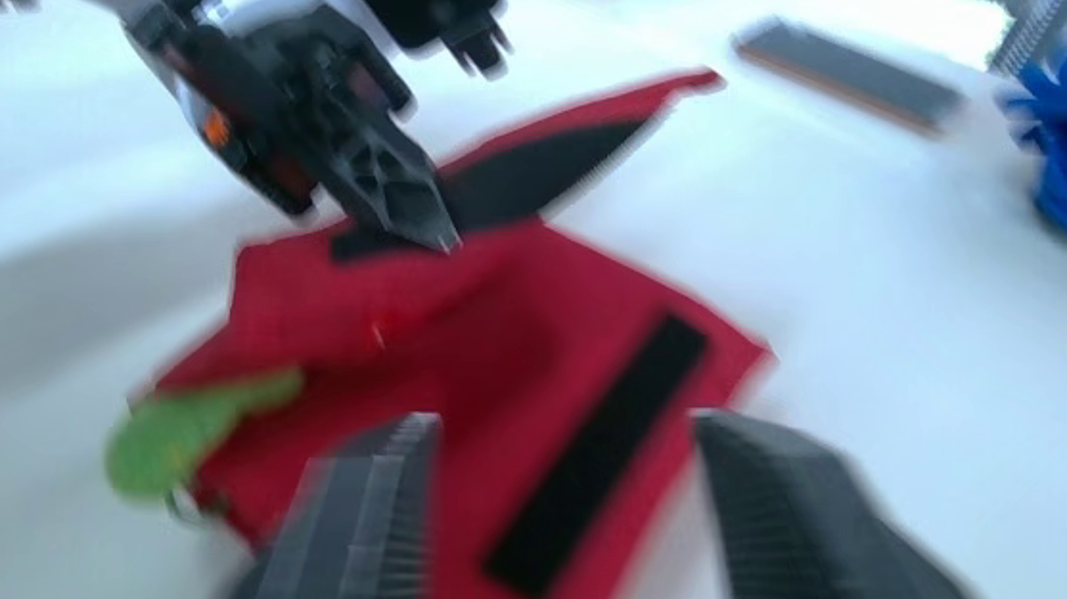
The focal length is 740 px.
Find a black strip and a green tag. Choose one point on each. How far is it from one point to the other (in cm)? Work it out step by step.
Black strip: pixel (539, 548), depth ~ 21.3 cm
Green tag: pixel (156, 452), depth ~ 21.4 cm
Offset across the image ~ 11.5 cm
Depth offset = 21.4 - 21.3 = 0.1 cm
Distance = sqrt(offset across the image**2 + depth offset**2) = sqrt(11.5**2 + 0.1**2) = 11.5 cm
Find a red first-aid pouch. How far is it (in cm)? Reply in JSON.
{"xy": [564, 366], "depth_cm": 25.3}
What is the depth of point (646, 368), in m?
0.26
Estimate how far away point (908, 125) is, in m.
0.49
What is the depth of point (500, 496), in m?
0.22
